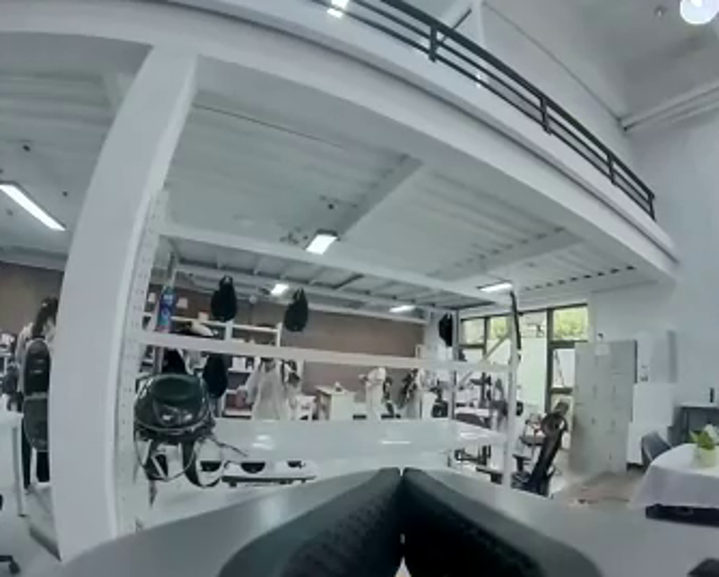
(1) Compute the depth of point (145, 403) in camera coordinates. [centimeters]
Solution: Estimated at 114 cm.
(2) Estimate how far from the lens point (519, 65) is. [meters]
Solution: Close to 2.88 m.
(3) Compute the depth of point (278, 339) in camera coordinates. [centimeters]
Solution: Estimated at 550 cm.
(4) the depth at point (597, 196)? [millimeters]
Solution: Its depth is about 2315 mm.
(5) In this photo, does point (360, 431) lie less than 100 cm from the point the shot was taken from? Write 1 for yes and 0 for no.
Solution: 0
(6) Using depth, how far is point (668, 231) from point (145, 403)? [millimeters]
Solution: Around 5546 mm.
